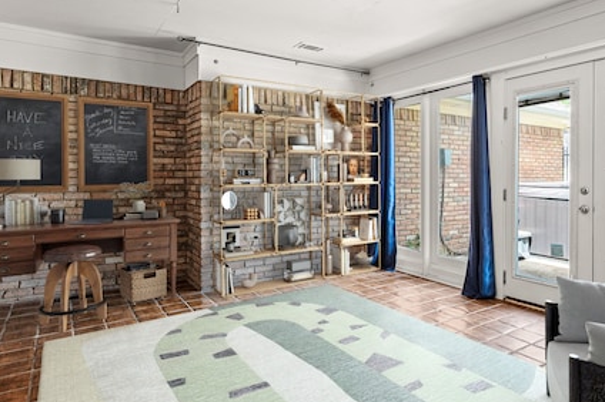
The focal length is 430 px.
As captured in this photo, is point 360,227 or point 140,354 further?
point 360,227

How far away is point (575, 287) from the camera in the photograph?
2.09m

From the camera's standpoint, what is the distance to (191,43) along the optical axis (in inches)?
181

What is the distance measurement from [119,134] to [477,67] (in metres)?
3.84

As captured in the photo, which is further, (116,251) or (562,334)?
(116,251)

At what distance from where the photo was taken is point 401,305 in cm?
407

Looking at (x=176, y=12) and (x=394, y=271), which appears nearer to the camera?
(x=176, y=12)

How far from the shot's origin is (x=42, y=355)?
126 inches

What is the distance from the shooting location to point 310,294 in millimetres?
4464

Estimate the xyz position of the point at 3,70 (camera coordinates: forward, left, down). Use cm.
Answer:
(429, 282, -126)

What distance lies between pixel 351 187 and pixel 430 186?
113 centimetres

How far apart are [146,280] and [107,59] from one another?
237cm

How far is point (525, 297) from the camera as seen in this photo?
3.98 meters

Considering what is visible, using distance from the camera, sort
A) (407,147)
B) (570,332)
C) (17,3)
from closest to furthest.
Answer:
(570,332)
(17,3)
(407,147)

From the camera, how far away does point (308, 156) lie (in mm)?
5285

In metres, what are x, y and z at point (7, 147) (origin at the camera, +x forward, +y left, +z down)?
(4.33, 2.78, -0.52)

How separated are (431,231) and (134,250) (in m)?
3.29

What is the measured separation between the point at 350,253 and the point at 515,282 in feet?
7.56

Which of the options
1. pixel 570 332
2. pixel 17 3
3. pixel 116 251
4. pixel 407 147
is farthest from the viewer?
pixel 407 147

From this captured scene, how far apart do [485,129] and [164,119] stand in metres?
3.55

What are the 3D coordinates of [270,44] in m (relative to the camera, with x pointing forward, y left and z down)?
(4.57, 0.33, -1.69)

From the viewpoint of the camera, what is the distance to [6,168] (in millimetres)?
3826

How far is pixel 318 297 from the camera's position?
4.35 m
